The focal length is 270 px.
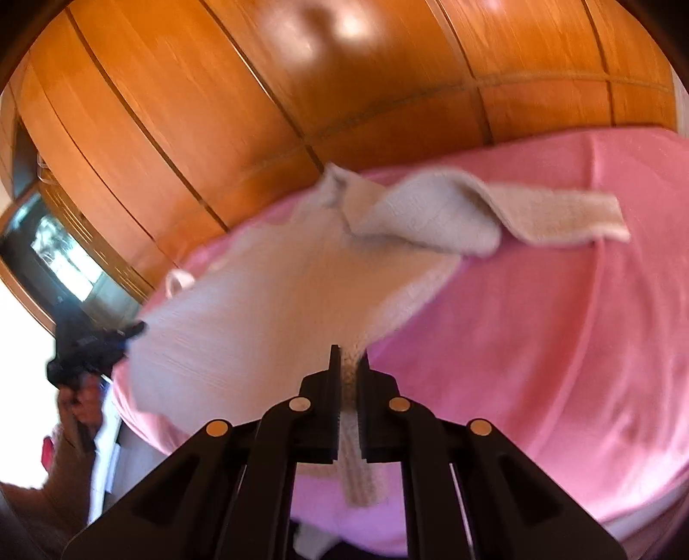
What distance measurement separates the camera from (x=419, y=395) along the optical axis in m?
0.21

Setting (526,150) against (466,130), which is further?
(466,130)

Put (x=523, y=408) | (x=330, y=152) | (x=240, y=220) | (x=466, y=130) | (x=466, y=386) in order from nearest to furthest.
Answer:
(x=523, y=408) → (x=466, y=386) → (x=466, y=130) → (x=330, y=152) → (x=240, y=220)

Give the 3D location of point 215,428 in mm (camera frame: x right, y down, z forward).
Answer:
(-39, 42, 65)

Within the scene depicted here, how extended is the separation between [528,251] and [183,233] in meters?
0.90

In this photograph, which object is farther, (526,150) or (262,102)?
(262,102)

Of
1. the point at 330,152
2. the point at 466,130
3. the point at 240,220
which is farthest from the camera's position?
the point at 240,220

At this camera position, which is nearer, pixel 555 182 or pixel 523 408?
pixel 523 408

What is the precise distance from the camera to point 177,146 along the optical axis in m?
0.51

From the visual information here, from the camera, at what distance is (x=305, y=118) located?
45.2 cm

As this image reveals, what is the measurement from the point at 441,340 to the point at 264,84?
1.761ft

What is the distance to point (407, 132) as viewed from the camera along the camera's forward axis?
17.68 inches

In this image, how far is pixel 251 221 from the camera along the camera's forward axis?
0.67 meters

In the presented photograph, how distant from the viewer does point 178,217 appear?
69.4 cm

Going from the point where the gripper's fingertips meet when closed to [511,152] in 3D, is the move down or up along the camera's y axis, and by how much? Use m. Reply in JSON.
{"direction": "up", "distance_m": 0.278}

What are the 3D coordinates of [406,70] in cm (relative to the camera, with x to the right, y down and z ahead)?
(11.1, -38.9, 34.5)

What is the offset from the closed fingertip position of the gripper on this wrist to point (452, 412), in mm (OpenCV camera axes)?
(88, 66, 62)

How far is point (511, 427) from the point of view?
156 millimetres

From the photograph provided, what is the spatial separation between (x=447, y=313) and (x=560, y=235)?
16.4cm

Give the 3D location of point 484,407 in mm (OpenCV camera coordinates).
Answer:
(113, 96, 179)

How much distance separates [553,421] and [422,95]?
0.52 metres

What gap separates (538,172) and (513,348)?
293 millimetres

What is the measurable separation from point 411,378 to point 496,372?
78 mm

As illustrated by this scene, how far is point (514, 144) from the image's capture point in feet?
1.21

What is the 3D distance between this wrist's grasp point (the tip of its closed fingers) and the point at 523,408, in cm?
15.4

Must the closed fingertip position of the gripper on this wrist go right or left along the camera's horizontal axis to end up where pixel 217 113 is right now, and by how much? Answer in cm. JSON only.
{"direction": "left", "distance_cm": 28.0}

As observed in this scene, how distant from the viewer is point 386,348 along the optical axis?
261 millimetres
